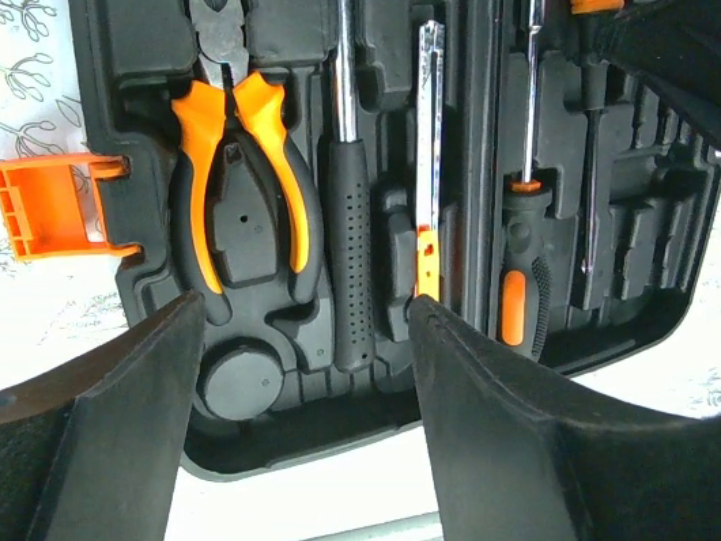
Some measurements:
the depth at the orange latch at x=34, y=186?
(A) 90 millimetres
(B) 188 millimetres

(B) 188 millimetres

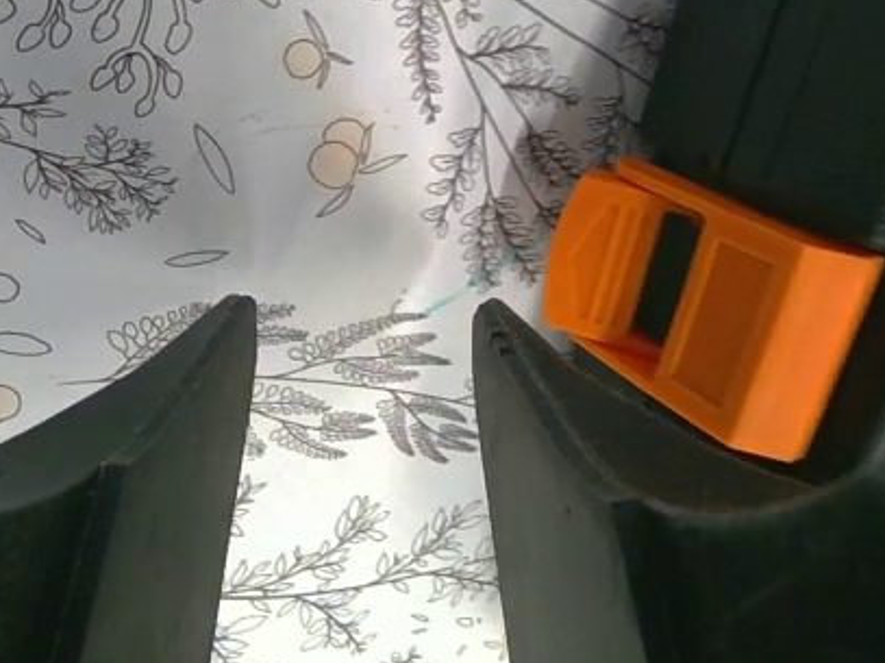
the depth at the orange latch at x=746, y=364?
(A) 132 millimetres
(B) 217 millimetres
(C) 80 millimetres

(A) 132 millimetres

